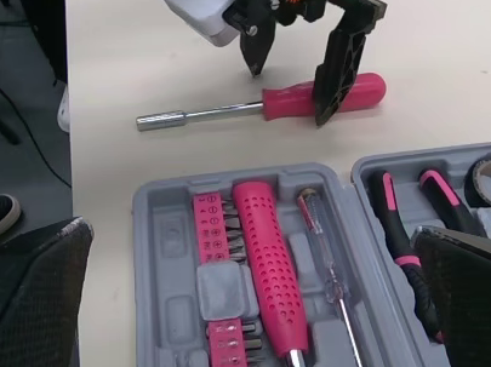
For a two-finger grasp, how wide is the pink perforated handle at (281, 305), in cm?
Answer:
~2.1 centimetres
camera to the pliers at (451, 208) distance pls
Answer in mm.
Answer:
~260 millimetres
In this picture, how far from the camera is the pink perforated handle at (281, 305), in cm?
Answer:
~22.7 centimetres
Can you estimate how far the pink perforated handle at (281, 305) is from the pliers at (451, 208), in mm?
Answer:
~112 millimetres
